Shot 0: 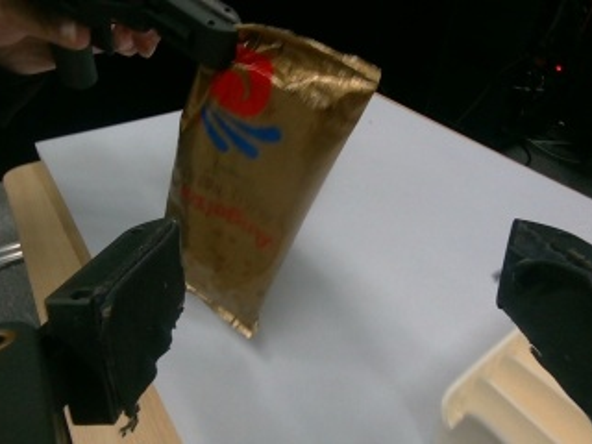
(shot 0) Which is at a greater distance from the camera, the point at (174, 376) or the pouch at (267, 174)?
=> The point at (174, 376).
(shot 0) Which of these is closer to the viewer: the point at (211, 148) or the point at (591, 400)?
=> The point at (591, 400).
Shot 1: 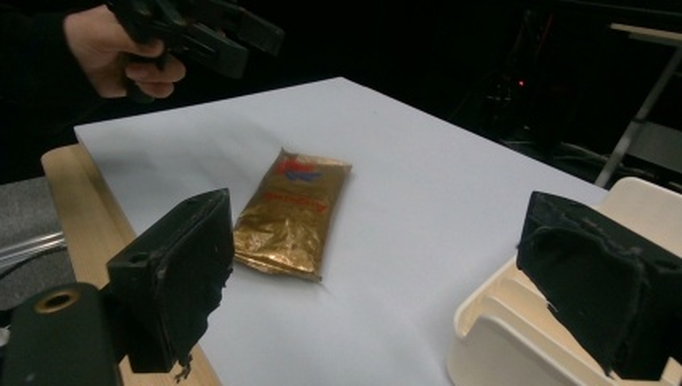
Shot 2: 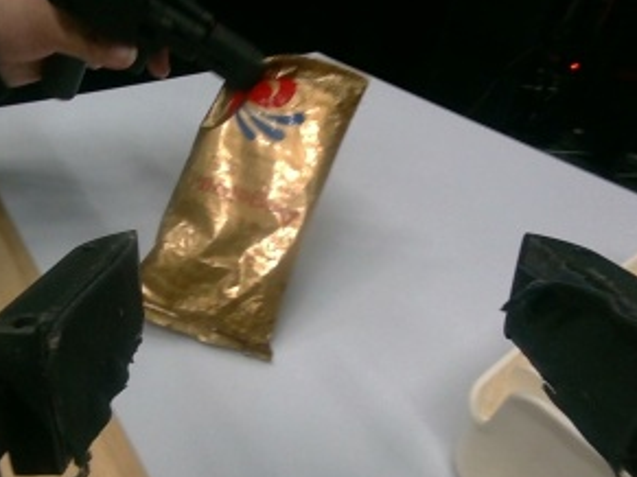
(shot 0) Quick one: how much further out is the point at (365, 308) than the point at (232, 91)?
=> Around 14.5 centimetres.
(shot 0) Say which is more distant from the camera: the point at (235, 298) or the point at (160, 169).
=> The point at (160, 169).
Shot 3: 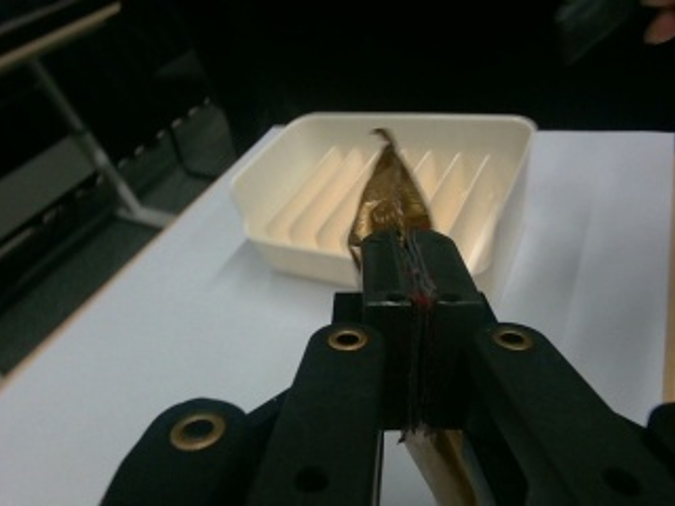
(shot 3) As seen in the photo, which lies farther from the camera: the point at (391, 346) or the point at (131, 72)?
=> The point at (131, 72).
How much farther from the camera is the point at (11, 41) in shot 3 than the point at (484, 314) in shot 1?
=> 82.7 centimetres.
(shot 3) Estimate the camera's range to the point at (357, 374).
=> Around 6.5 centimetres.
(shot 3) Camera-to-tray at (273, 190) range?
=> Around 44.3 centimetres.
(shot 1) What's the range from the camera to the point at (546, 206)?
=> Around 8.4 centimetres.
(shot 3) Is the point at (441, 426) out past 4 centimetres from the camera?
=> Yes.
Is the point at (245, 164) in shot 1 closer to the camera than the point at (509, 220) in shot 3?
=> No.
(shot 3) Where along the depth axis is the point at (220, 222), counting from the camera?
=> Around 53.4 centimetres.
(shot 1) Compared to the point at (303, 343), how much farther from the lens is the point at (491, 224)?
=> Around 12.9 centimetres.
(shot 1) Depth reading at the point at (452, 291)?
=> Around 30.0 centimetres.
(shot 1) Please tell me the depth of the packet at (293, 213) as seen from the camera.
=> Around 33.1 centimetres.
